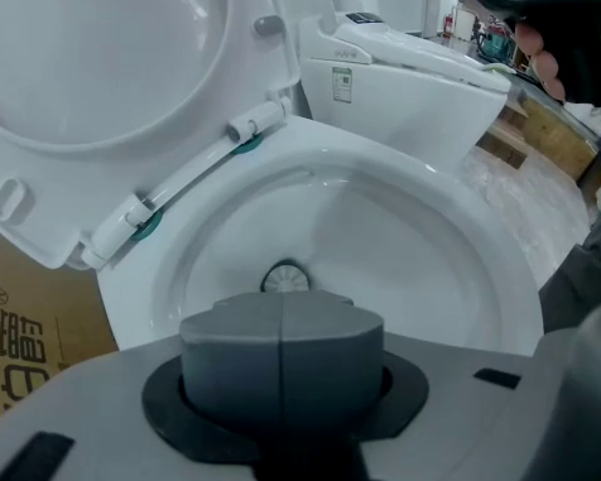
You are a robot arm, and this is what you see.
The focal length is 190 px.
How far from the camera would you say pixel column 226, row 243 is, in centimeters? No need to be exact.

Around 25 cm.

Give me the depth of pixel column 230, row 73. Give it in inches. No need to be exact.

Around 6 in.

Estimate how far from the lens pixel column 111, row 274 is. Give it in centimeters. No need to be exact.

Around 16 cm.

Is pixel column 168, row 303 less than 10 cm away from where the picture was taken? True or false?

False.

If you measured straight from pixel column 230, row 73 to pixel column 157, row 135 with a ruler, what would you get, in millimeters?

Around 101 mm.

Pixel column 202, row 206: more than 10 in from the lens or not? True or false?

False.

